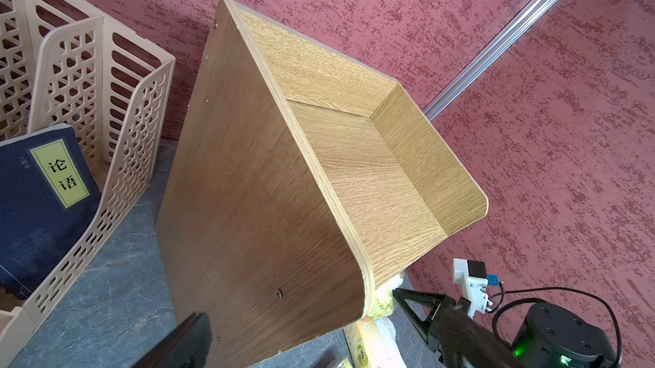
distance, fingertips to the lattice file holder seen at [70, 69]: 395 millimeters
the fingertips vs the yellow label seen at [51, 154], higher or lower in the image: lower
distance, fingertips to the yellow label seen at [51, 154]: 393 millimeters
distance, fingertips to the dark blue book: 405 millimeters
